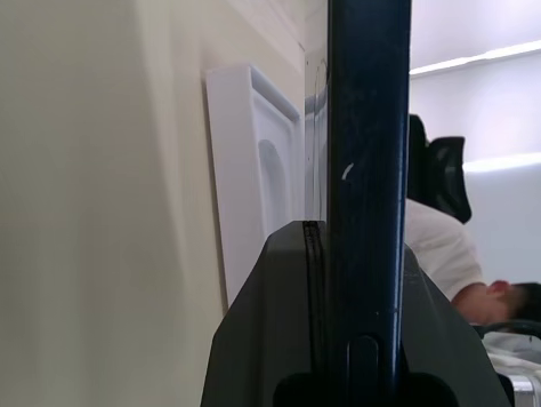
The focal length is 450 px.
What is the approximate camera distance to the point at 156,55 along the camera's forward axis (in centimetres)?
18.3

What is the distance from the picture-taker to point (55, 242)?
0.393 ft

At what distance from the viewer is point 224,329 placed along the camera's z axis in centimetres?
6.8

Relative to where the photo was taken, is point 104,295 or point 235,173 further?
point 235,173

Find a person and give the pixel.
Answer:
[515,302]

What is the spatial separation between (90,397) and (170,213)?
7.3 centimetres

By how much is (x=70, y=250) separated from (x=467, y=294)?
95.8 centimetres

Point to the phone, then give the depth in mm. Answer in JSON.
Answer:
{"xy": [369, 90], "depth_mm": 58}

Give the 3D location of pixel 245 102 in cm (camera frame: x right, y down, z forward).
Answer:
(-1.2, -4.9, 21.8)

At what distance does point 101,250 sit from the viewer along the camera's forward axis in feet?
0.448

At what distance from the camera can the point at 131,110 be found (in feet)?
0.531

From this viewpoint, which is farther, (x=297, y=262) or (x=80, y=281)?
(x=80, y=281)

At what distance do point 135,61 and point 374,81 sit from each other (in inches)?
5.23

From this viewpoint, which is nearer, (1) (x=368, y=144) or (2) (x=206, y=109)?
(1) (x=368, y=144)

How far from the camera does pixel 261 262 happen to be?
7.8 cm

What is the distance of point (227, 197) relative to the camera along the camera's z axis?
217mm

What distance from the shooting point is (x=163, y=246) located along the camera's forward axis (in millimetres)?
170

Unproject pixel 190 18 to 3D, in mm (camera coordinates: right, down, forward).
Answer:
(-39, -90, 217)

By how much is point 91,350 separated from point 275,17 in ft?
1.017
